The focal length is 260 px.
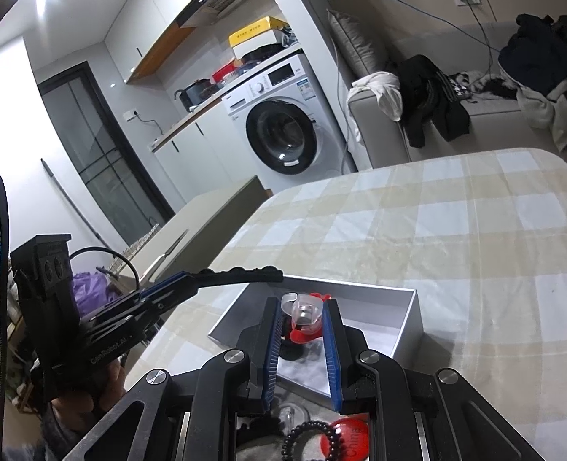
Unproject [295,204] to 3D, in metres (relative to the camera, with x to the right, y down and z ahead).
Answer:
(0.026, -0.055, 0.556)

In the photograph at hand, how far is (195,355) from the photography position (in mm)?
320

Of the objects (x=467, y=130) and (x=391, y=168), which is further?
(x=467, y=130)

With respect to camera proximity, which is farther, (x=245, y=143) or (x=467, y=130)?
(x=245, y=143)

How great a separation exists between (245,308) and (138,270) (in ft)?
1.568

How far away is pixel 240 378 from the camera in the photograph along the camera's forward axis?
0.237 feet

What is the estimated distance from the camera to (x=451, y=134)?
0.803 metres

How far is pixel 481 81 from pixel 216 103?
5.151 ft

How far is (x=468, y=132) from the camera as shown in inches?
30.12

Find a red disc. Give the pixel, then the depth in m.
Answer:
(347,437), 0.150 m

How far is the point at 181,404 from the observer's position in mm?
62

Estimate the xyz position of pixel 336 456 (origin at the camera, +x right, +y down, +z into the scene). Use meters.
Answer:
(0.036, 0.168, 0.136)

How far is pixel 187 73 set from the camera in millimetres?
2016

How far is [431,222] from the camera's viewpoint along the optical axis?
1.008ft

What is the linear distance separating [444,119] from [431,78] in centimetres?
28.8

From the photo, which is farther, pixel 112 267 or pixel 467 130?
pixel 112 267

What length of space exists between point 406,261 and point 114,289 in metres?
1.406

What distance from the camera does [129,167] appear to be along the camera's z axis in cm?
204.8
